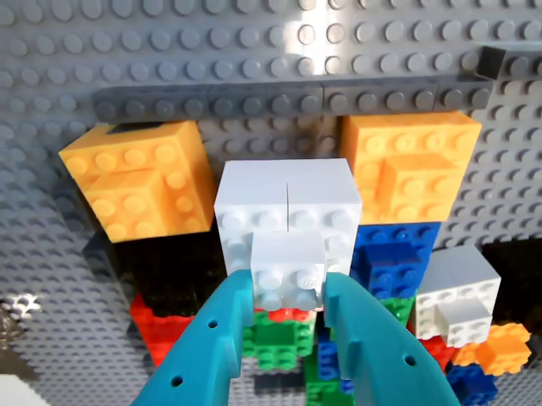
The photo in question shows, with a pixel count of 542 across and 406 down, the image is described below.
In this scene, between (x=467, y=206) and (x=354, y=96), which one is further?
(x=467, y=206)

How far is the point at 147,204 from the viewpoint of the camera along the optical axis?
0.234ft

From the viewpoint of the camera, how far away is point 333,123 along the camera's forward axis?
0.090 m

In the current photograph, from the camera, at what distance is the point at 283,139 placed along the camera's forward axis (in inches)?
3.63

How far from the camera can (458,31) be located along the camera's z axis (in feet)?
0.252

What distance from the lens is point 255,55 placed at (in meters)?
0.079

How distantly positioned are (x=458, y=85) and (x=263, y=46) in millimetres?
52

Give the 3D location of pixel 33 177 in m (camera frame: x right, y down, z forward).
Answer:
(-0.080, -0.008, 0.097)

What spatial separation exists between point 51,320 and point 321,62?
0.548 feet

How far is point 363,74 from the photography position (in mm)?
83

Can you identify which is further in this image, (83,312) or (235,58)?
(83,312)

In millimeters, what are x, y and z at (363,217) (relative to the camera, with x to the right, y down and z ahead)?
(25, 5, 86)

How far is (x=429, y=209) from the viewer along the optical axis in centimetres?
7.3

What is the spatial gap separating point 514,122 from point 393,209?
5.7 cm

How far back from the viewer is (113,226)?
0.239 ft

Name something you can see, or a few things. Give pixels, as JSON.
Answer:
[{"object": "larger white block", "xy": [282, 208]}, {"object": "white brick", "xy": [288, 268]}]

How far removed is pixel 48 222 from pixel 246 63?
0.302 ft
